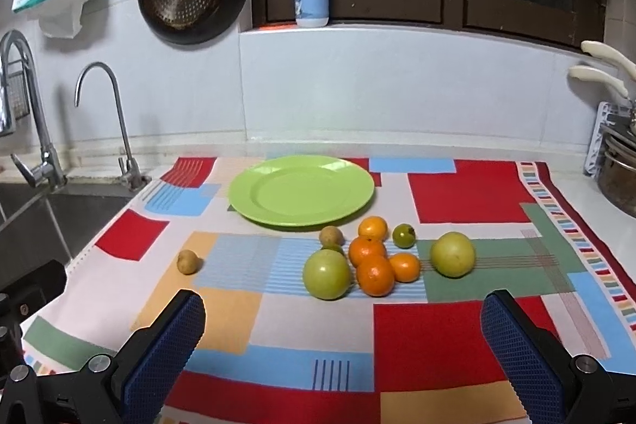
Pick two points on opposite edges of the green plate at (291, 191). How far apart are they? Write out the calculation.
Physical size ≈ 21.7 cm
Edges: (228, 191), (373, 191)
Size in pixels = 373 - 228 = 145 px
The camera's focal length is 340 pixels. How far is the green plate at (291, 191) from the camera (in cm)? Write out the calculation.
Depth = focal length · physical size / size in pixels = 340 · 21.7 / 145 = 50.9 cm
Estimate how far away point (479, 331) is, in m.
0.279
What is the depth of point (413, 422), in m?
0.203
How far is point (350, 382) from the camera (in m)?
0.239
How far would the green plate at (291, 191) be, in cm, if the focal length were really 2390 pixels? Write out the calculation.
Depth = focal length · physical size / size in pixels = 2390 · 21.7 / 145 = 357.7 cm
